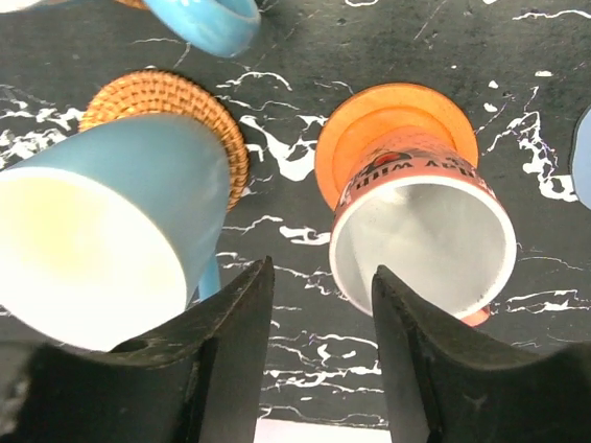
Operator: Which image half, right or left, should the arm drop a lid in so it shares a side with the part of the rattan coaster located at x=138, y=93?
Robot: left
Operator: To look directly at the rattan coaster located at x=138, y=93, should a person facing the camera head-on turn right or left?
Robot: right
